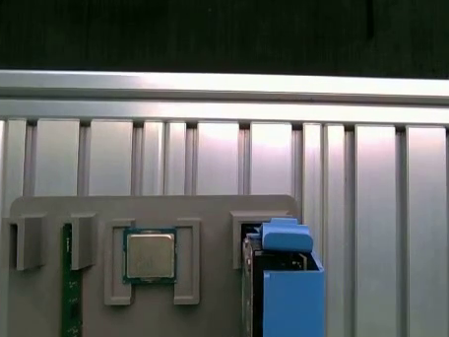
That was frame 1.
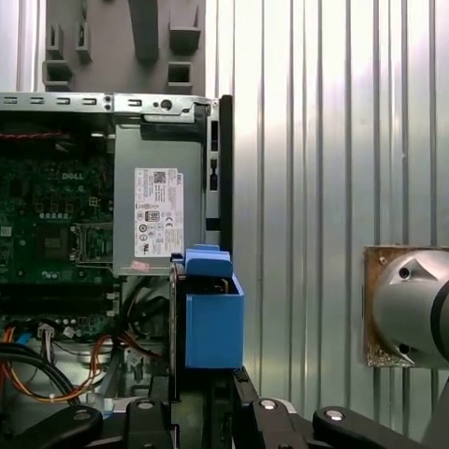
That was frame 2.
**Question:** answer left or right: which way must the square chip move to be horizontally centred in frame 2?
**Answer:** right

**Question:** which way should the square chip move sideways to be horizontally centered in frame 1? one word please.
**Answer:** right

